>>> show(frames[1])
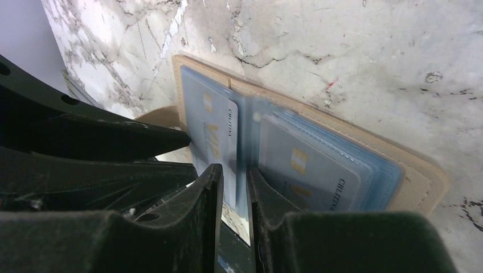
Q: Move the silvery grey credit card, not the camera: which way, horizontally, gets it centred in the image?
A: Left.
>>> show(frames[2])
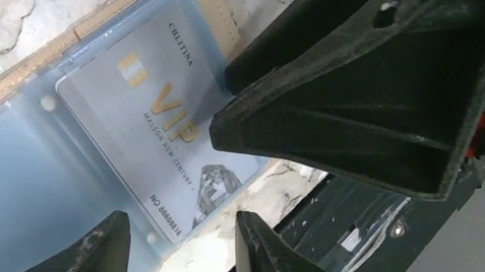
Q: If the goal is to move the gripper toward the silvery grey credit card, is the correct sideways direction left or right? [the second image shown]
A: Left.
